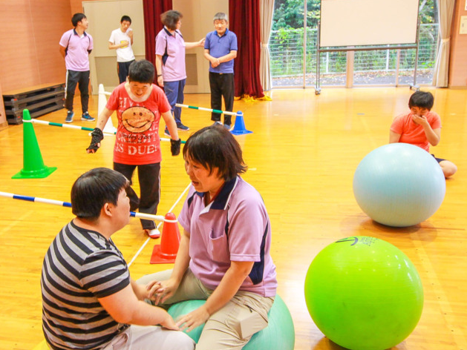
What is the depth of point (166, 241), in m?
3.354
